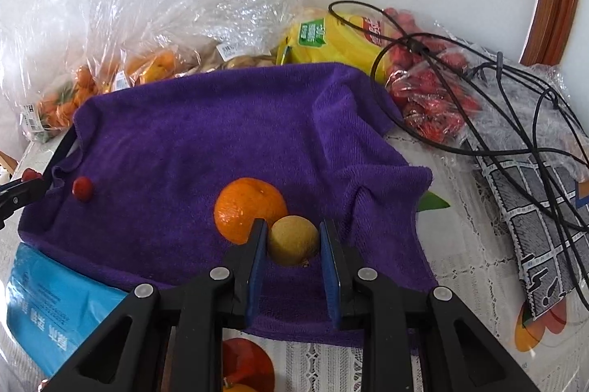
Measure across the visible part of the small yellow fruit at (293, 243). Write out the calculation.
True size ≈ 2.3 cm
Edge pixels: (293, 215), (293, 266)
Size in pixels = 266 - 215 = 51 px
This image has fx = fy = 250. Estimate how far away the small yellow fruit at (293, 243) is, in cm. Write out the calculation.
Depth = focal length · true size / size in pixels = 250 · 2.3 / 51 = 11.3 cm
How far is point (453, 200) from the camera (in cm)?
16.2
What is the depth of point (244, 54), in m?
0.242
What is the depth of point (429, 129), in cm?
18.7
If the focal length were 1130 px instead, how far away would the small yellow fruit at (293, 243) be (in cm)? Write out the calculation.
Depth = focal length · true size / size in pixels = 1130 · 2.3 / 51 = 51.0 cm
